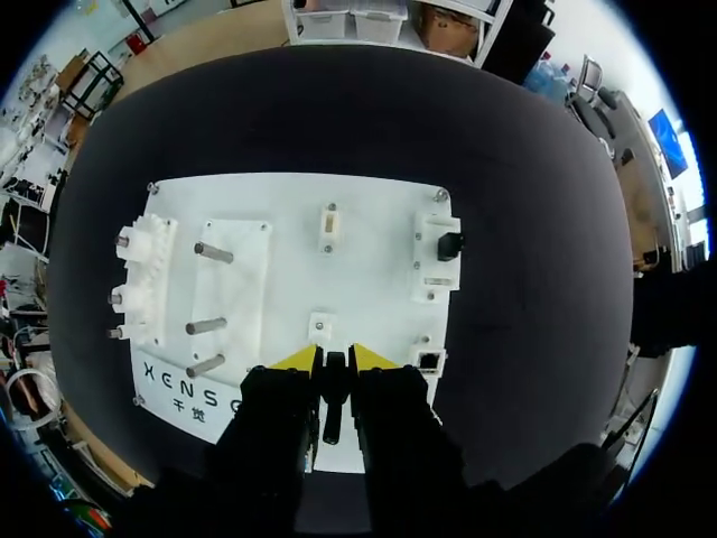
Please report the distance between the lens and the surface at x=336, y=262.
16.9 cm.
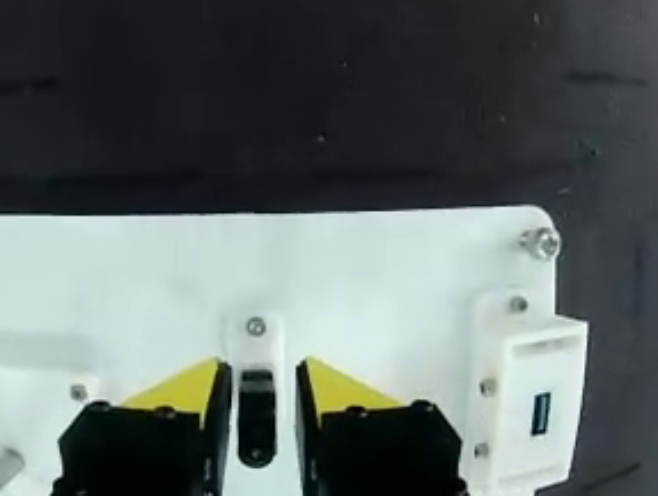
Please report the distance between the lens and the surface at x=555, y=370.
11.9 cm.
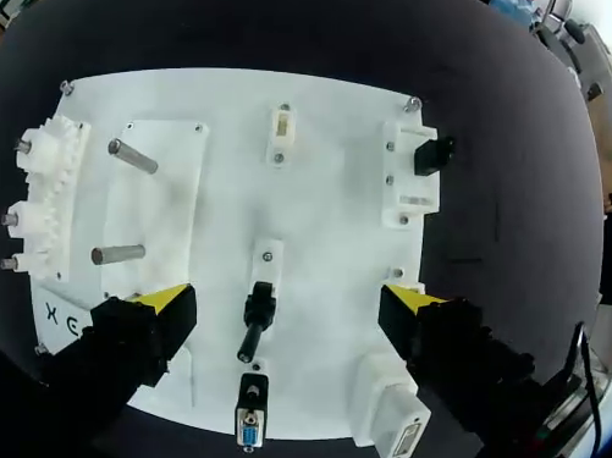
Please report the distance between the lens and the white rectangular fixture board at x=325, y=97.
14.6 cm.
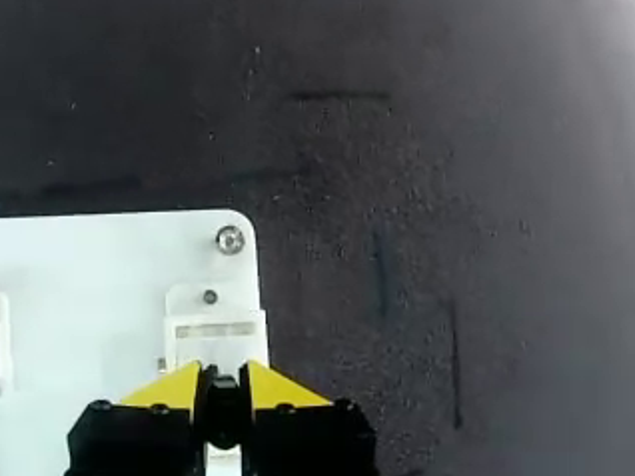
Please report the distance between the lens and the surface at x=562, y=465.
18.0 cm.
